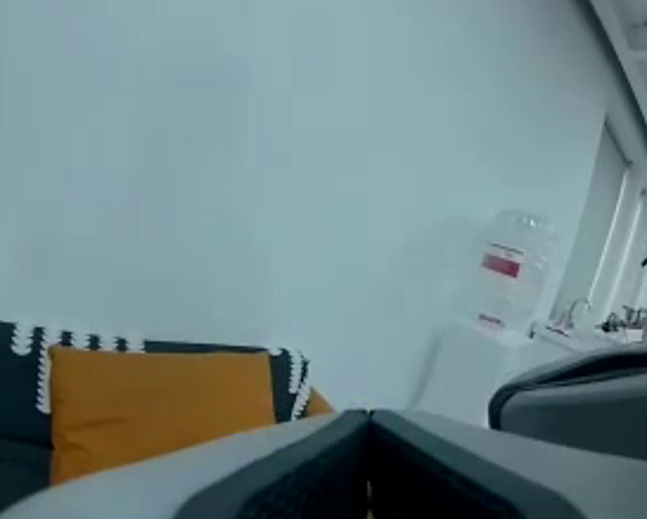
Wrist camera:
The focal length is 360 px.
Looking at this photo, what's the depth of point 245,13? A rough figure will do. That's 76 centimetres.
Which of point 27,188 or point 498,84 is the shorter distance from the camera? Looks like point 27,188.
how far away is point 226,1 from the camera in this shot
A rough figure will do. Its depth is about 73 centimetres.
Judging from the image, how far is point 245,13 from point 27,188? A rough figure will do. Approximately 63 centimetres.
What's the camera's distance to point 79,228? A rough figure will do. Estimated at 71 centimetres.
From where this photo was taken, how far away is point 572,228? A rough figure will do. About 207 centimetres.
